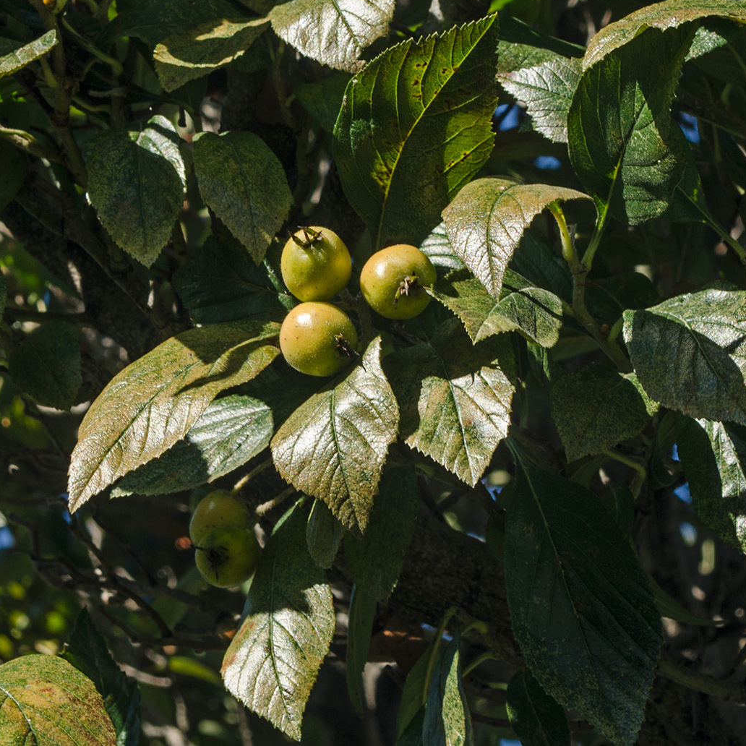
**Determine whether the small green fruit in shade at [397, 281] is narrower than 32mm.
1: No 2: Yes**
2

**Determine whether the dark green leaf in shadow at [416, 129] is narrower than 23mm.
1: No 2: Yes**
1

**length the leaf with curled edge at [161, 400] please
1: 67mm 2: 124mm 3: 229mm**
1

